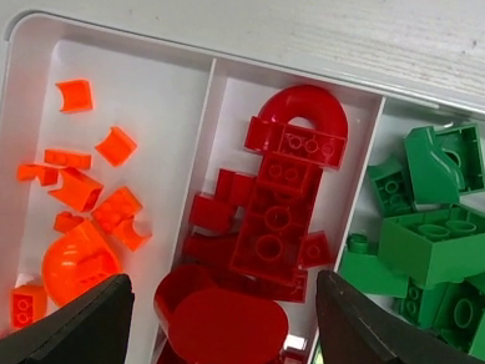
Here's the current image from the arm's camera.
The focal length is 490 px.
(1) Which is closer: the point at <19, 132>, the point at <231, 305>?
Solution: the point at <231, 305>
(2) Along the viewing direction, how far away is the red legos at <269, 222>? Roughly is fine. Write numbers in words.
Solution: ten inches
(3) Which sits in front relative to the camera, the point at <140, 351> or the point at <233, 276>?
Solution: the point at <233, 276>
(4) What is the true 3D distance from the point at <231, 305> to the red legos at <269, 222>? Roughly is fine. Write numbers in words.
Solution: two inches
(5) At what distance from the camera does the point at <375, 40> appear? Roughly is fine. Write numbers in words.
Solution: ten inches
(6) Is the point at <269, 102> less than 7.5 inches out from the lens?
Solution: no
